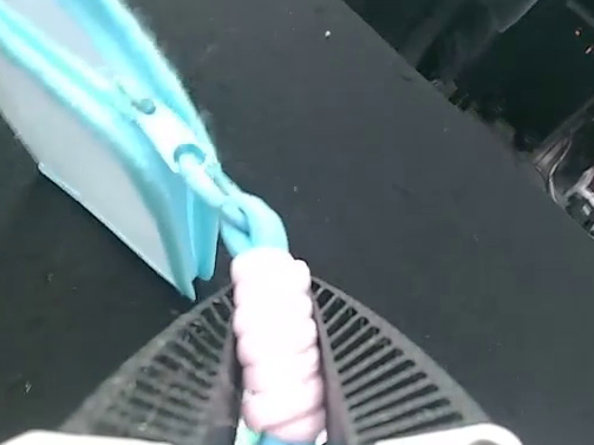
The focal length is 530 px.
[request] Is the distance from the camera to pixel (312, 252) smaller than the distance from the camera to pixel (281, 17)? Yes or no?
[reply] yes
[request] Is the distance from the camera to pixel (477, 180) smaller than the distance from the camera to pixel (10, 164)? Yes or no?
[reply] no
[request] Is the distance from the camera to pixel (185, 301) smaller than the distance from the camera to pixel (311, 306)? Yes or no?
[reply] no
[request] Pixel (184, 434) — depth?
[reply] Pixel (184, 434) has a depth from the camera of 8.2 centimetres.
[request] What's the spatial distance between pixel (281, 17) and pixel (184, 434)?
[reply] distance from pixel (281, 17) to pixel (184, 434) is roughly 41.0 centimetres
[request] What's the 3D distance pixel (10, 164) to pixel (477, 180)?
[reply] The straight-line distance between pixel (10, 164) and pixel (477, 180) is 32.7 centimetres.
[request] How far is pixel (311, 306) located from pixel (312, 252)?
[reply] The distance from pixel (311, 306) to pixel (312, 252) is 23.5 centimetres.
